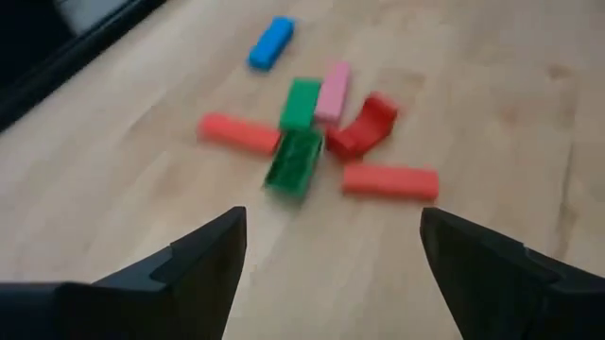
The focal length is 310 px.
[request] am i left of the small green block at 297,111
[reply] no
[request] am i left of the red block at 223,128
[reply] no
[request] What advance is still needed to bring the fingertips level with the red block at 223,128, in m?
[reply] 0.181
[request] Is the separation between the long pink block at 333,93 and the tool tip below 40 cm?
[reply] yes
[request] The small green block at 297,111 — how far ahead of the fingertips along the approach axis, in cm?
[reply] 19.3
